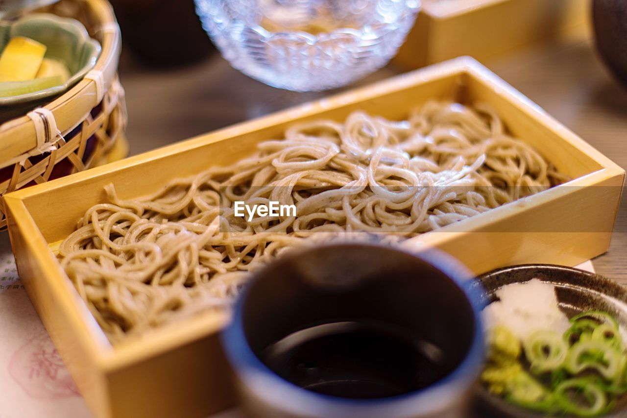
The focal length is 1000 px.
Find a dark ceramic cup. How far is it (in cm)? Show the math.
Position in the image: (365, 360)
Edges: (222, 341), (481, 328)
Apparent size = √((481 - 222)² + (341 - 328)²) = 259 px
Physical size ≈ 8.3 cm
Depth = focal length × physical size / apparent size = 1000 × 8.3 / 259 = 32.0 cm
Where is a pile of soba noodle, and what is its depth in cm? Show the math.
Position in the image: (322, 188)
Edges: (70, 275), (518, 139)
Apparent size = √((518 - 70)² + (275 - 139)²) = 468 px
Physical size ≈ 18.5 cm
Depth = focal length × physical size / apparent size = 1000 × 18.5 / 468 = 39.5 cm
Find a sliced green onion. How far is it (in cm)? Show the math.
Position in the image: (594, 359)
Edges: (568, 354), (620, 364)
Apparent size = √((620 - 568)² + (364 - 354)²) = 53 px
Physical size ≈ 1.8 cm
Depth = focal length × physical size / apparent size = 1000 × 1.8 / 53 = 34.0 cm
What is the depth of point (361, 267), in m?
0.32
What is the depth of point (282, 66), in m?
0.46
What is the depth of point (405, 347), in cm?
32.8
